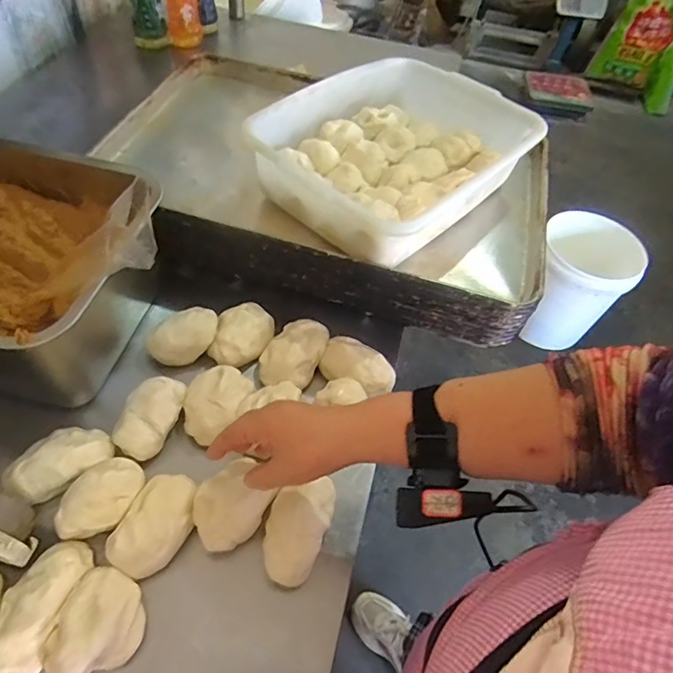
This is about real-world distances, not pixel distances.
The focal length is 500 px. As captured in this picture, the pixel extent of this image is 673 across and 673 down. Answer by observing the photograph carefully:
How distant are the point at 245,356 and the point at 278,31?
3.128ft

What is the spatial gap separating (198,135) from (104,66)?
56.0cm

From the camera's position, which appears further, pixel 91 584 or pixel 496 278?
pixel 496 278

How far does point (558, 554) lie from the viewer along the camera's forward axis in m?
0.371

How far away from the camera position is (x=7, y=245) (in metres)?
0.560

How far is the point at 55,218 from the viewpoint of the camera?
0.583 m

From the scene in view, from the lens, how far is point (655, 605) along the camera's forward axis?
20.7 cm

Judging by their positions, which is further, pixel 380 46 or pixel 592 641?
pixel 380 46

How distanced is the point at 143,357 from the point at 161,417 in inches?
4.48

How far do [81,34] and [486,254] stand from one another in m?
1.009

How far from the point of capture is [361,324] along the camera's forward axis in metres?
0.674

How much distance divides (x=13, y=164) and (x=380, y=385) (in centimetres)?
50.4

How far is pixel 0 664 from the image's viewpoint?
37.2 cm

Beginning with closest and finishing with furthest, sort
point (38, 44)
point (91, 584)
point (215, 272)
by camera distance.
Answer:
point (91, 584), point (215, 272), point (38, 44)

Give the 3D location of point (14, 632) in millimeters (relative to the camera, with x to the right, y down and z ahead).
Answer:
(-249, 229, 374)

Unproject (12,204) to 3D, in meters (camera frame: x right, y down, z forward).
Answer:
(-0.379, -0.154, 0.571)

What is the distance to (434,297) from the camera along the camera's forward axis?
59.5cm

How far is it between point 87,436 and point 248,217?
1.087ft

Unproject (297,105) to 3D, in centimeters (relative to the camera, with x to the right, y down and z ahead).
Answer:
(-5.2, -30.3, 65.5)

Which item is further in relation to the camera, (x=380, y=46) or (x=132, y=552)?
(x=380, y=46)

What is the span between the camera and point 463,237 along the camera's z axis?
0.676 meters

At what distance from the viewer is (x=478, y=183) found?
625 millimetres

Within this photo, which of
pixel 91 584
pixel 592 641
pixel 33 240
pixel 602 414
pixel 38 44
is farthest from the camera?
pixel 38 44
